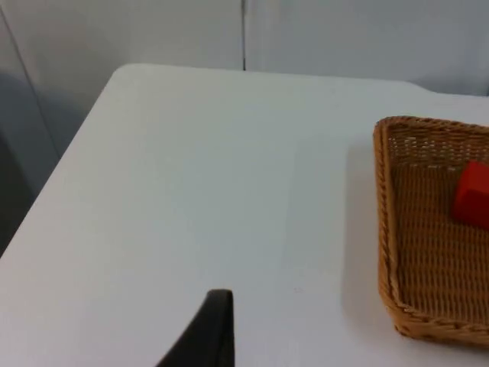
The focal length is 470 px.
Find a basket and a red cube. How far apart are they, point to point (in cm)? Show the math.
Basket: at (386, 222), depth ≈ 46.4 cm
Red cube: at (474, 195), depth ≈ 49.7 cm
Difference across the image ≈ 10.4 cm
Depth difference = 49.7 - 46.4 = 3.3 cm
Straight-line distance = √(difference across the image² + depth difference²) = √(10.4² + 3.3²) = 10.9 cm
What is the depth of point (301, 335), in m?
0.442
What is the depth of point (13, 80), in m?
0.812
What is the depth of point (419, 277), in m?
0.479
